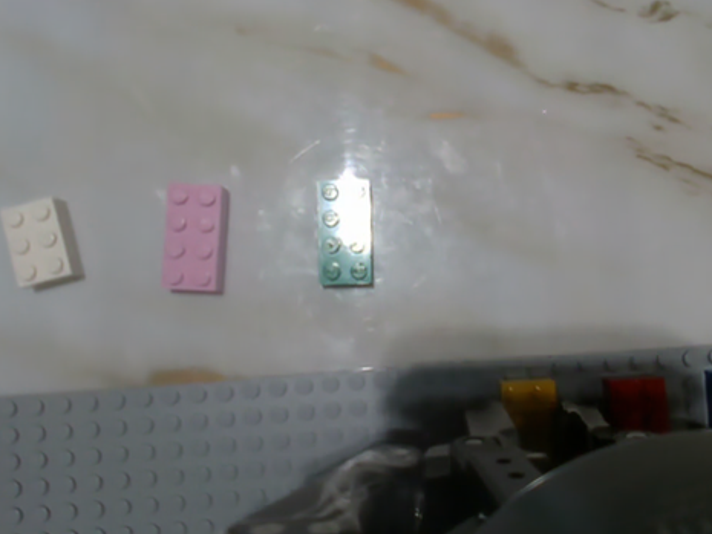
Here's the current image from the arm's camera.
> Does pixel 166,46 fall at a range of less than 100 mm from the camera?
No
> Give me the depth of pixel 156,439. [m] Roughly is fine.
0.21
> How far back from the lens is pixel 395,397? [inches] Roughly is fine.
8
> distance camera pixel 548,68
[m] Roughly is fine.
0.22
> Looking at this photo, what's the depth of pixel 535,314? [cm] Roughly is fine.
21
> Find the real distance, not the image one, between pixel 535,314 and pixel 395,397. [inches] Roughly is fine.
2
